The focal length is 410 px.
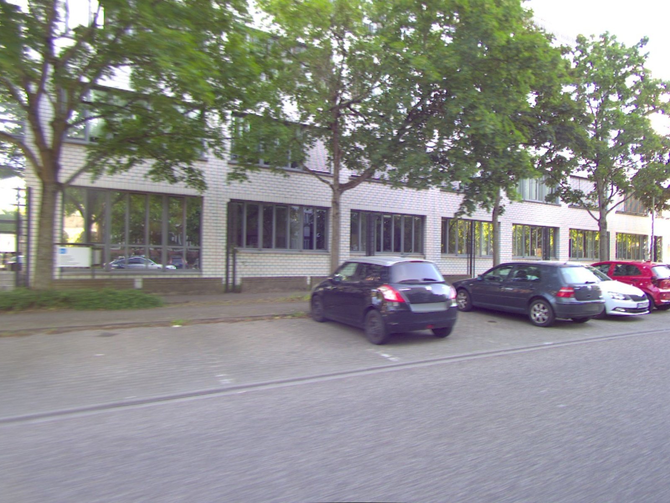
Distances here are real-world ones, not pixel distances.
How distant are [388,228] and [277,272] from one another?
32.2ft

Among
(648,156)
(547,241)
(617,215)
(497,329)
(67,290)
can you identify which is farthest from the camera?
(617,215)

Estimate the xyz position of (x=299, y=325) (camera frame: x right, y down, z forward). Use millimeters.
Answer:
(-714, 1457, 8557)

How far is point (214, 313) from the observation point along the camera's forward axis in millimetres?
9202

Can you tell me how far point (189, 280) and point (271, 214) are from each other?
31.5 ft

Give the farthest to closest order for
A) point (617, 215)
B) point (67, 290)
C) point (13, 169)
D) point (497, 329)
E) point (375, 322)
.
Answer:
point (617, 215) > point (13, 169) > point (67, 290) > point (497, 329) > point (375, 322)

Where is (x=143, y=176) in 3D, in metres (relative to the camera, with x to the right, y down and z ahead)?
(-7.10, -2.69, 15.88)

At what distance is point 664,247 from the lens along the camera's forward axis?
1306 inches

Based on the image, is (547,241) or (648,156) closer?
(648,156)

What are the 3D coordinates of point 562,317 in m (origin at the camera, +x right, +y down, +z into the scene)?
(5.84, 1.61, 10.20)

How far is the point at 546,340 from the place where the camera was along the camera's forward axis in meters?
7.43

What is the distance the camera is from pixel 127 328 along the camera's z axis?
8013 millimetres

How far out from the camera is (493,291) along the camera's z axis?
34.2ft

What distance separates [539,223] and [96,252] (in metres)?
24.6

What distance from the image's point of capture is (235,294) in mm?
12815

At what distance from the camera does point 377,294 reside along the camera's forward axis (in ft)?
23.4

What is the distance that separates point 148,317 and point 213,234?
865 cm

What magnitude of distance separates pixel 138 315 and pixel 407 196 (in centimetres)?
1525

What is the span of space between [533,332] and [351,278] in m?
3.87

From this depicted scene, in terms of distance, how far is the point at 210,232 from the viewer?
16908 millimetres

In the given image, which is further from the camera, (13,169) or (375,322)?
(13,169)

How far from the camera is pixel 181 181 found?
16.5 metres
